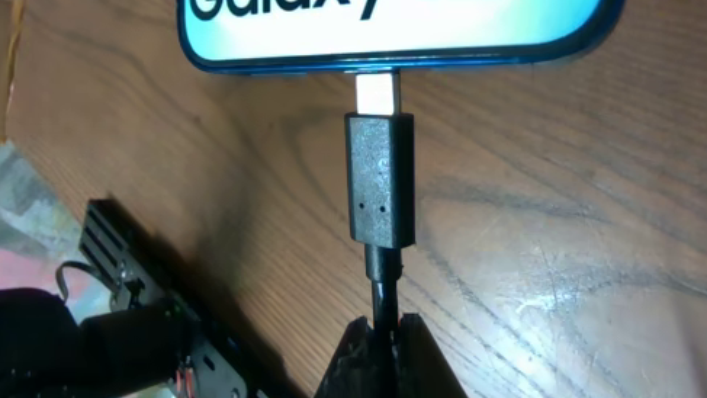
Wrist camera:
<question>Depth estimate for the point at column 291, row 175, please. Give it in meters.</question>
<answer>0.332 meters.</answer>
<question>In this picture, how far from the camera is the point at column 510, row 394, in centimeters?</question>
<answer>23.5 centimeters.</answer>
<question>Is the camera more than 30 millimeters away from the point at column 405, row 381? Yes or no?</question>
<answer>Yes.</answer>
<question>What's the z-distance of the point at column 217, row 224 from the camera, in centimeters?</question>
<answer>38.8 centimeters.</answer>
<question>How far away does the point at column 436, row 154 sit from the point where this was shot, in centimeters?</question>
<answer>25.8 centimeters.</answer>
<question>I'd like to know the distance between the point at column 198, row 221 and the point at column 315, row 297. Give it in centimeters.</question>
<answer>14.4 centimeters.</answer>
